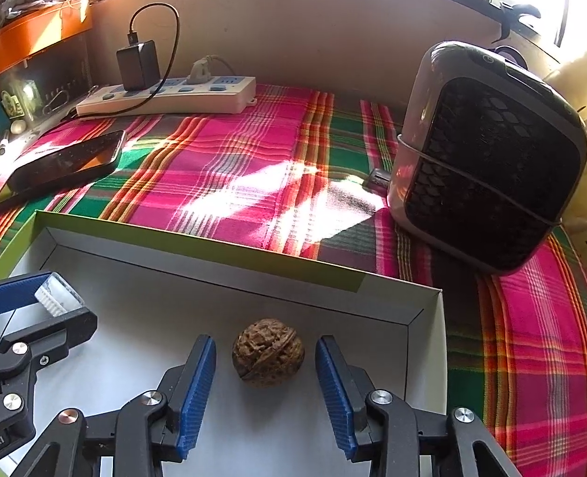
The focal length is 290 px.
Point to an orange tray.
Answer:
(32, 32)

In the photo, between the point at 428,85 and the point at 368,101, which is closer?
the point at 428,85

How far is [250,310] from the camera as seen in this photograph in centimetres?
13.9

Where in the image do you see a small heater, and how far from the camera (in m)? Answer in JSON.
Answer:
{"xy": [485, 154], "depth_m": 0.123}

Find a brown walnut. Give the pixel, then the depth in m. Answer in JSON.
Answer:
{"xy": [268, 358], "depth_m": 0.105}

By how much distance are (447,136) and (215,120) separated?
0.776 ft

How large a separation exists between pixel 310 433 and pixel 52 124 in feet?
1.777

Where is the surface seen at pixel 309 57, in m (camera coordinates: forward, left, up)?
(0.364, -0.030, 0.269)

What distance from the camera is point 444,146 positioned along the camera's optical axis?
134 mm

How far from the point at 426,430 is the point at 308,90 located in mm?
405

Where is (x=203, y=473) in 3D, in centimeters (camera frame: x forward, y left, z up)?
(8.5, 3.5, -9.6)

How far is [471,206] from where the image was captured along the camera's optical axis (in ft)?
0.471

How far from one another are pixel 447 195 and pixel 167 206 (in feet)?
0.591

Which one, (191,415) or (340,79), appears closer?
(191,415)

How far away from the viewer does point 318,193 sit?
0.207 metres

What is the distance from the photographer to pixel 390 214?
0.657 feet

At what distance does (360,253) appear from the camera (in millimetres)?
174

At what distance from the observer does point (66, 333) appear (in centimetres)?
9.3

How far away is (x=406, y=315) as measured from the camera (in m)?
0.132

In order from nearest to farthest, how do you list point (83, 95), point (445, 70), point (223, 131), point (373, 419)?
1. point (373, 419)
2. point (445, 70)
3. point (223, 131)
4. point (83, 95)
